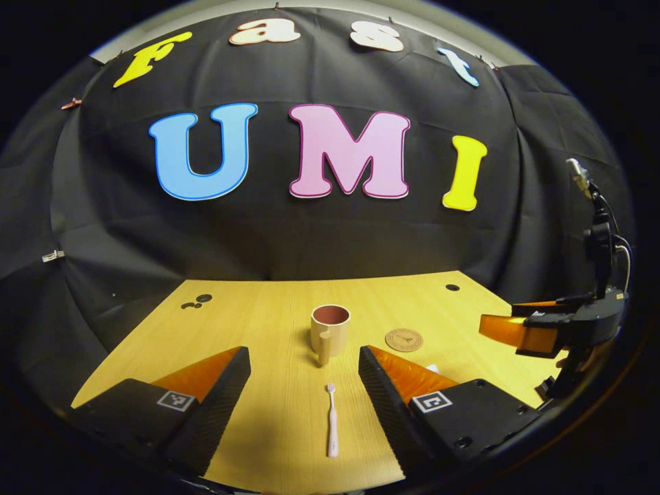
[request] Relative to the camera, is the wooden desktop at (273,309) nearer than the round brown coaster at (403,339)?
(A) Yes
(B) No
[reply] B
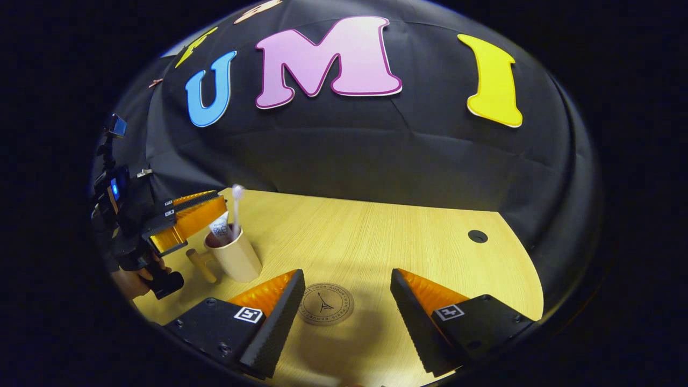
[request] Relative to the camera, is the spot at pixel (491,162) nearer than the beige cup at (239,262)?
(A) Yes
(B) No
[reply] B
